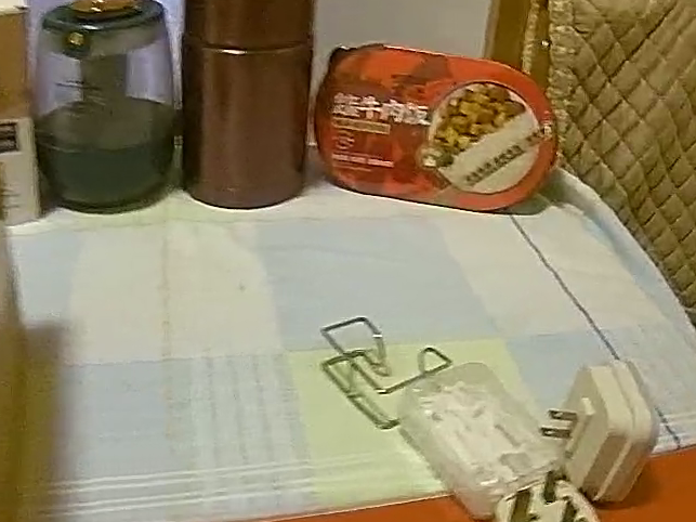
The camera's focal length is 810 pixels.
If this photo were rotated 180 degrees, would the white charger @ [605, 434] end up to the right or left of the brown canister @ [249, 81]? Format: JSON Answer: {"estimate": "left"}
The arm nudges the white charger @ [605, 434] directly toward the brown canister @ [249, 81]. In which image direction does the white charger @ [605, 434] move, right or left? Format: JSON Answer: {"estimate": "left"}
Would the brown canister @ [249, 81] lead if the brown canister @ [249, 81] and the white charger @ [605, 434] got reeled in toward the camera together? Format: JSON Answer: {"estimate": "no"}
When grasped by the same hand, would the red food tray @ [433, 125] stick out less far from the fingers than the white charger @ [605, 434]? Format: JSON Answer: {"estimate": "no"}
If the two were slid sideways, each keeping its distance from the camera, until they overlapped in the picture, which of the white charger @ [605, 434] or the brown canister @ [249, 81] would be on top? Format: JSON Answer: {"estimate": "the white charger"}
